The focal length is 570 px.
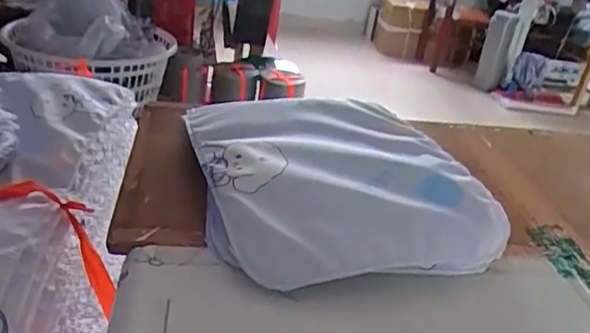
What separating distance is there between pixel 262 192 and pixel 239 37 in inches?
67.87

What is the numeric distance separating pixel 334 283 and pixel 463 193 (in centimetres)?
21.8

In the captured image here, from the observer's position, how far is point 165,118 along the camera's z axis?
35.42 inches

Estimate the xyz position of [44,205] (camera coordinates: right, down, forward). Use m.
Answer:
(-0.344, 0.054, 0.787)

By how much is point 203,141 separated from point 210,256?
19.9 cm

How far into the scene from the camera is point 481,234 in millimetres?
643

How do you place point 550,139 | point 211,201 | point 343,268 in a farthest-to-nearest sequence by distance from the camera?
point 550,139 > point 211,201 > point 343,268

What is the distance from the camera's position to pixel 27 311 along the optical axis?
67.7 centimetres

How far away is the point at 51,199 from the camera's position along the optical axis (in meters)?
0.80

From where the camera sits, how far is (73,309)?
859 millimetres

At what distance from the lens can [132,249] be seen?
0.61 metres

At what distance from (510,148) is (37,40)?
1726mm

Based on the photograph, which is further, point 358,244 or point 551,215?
point 551,215

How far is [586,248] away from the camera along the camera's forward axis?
0.72 metres

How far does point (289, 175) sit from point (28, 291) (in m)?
0.34

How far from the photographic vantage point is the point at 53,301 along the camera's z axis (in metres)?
0.79

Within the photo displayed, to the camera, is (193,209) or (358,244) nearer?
(358,244)

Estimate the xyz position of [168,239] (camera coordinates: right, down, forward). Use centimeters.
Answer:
(-14.1, 8.2, 63.9)

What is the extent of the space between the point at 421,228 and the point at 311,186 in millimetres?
134

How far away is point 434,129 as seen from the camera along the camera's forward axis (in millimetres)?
1005

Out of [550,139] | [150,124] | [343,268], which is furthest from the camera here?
[550,139]

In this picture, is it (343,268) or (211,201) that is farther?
(211,201)

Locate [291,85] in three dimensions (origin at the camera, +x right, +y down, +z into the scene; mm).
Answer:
(-11, -288, 2029)
